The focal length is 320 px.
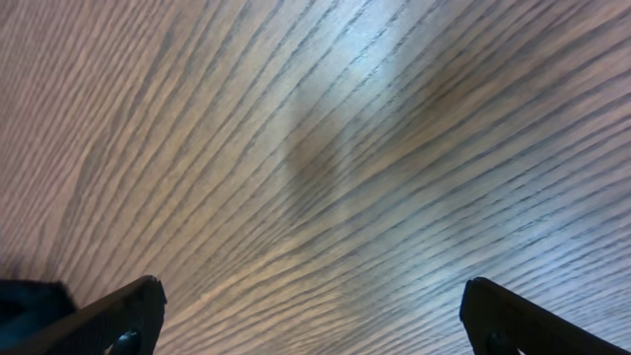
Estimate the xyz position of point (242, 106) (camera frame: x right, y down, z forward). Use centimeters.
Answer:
(-3.6, -3.6, 16.4)

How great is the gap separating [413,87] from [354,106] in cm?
2.7

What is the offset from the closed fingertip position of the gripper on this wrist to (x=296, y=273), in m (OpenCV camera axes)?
(-0.010, 0.023, 0.097)

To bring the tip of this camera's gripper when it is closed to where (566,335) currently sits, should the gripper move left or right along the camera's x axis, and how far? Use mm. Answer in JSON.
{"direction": "right", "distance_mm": 48}

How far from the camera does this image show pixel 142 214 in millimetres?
210

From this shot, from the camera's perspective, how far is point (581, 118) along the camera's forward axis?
0.412ft

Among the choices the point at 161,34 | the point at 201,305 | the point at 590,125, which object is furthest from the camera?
the point at 201,305

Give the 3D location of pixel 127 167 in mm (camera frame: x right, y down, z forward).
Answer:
(-116, -6, 199)

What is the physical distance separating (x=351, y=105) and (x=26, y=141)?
0.737 ft

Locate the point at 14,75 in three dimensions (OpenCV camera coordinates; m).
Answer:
(-0.187, -0.063, 0.199)

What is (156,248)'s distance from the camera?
21.7 centimetres

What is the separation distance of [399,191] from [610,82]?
0.090 m

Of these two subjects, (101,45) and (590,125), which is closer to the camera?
(590,125)

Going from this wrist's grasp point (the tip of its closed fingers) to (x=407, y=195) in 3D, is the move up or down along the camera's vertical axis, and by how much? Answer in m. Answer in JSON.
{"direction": "up", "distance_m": 0.025}

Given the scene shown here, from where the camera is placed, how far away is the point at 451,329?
0.175 m

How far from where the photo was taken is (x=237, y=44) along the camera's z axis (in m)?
0.154

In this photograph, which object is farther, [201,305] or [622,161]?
[201,305]

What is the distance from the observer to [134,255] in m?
0.226

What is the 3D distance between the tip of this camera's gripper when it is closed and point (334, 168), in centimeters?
7.8

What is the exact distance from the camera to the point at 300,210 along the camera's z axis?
175 mm

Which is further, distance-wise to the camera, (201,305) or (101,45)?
(201,305)

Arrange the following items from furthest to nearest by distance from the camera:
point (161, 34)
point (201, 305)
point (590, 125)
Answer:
1. point (201, 305)
2. point (161, 34)
3. point (590, 125)

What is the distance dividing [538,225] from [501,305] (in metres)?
0.089

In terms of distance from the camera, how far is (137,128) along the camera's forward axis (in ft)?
0.613

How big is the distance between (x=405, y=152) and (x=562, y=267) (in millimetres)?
90

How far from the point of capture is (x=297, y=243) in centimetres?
18.3

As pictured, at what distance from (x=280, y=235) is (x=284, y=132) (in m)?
0.060
